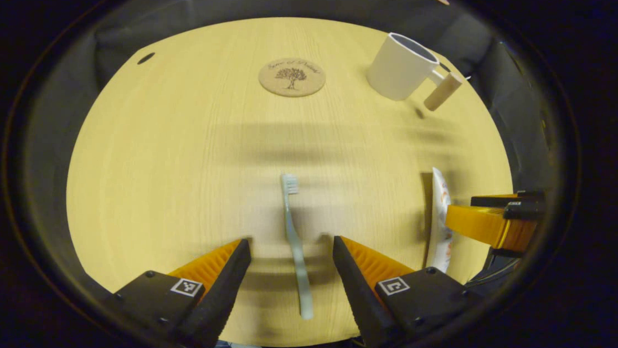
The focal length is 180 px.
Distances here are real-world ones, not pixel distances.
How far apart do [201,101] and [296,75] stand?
0.138 m

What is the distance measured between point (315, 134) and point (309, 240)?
12.5 centimetres

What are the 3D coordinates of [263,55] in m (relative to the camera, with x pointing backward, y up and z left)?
(-0.223, 0.226, 0.071)

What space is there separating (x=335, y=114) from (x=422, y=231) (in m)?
0.199

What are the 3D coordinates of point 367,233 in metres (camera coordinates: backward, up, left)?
(-0.166, -0.069, -0.061)

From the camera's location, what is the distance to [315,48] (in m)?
0.248

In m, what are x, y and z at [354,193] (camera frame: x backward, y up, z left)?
(-0.176, -0.022, -0.047)

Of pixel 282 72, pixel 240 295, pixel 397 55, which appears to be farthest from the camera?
pixel 282 72

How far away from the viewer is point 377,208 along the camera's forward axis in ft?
0.575

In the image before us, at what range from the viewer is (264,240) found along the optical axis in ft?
0.490

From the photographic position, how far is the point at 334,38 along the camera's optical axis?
27.6cm

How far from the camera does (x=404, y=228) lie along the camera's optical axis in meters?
0.173

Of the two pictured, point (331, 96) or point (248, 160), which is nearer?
point (248, 160)

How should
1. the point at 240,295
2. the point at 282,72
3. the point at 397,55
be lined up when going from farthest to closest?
the point at 282,72 > the point at 397,55 > the point at 240,295

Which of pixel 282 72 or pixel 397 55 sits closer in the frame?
pixel 397 55

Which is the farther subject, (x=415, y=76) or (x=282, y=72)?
(x=282, y=72)

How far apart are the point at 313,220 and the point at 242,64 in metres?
0.272

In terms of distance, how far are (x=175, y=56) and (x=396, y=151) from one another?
1.518 ft

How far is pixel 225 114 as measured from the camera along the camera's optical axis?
0.590 feet

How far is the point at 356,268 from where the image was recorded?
0.096 metres

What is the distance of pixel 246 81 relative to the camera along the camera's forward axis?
199 mm

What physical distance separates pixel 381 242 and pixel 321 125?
0.163 metres

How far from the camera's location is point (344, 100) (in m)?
0.212
